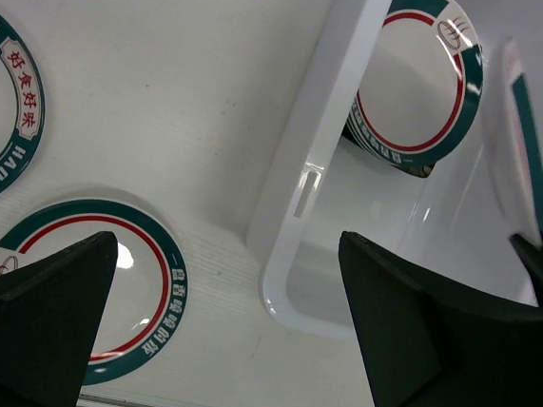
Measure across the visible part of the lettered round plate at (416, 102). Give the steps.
Real size ~ 19.2 cm
Opposite edges: (393, 162), (455, 2)
Size in pixels = sqrt((455 - 393)**2 + (162 - 2)**2) = 172 px
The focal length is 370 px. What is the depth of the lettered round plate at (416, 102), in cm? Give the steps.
Depth = focal length * real size / size in pixels = 370 * 19.2 / 172 = 41.3 cm
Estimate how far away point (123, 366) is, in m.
0.393
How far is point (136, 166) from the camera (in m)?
0.382
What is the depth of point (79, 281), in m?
0.115
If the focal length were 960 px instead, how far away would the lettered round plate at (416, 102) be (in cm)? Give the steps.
Depth = focal length * real size / size in pixels = 960 * 19.2 / 172 = 107.2 cm
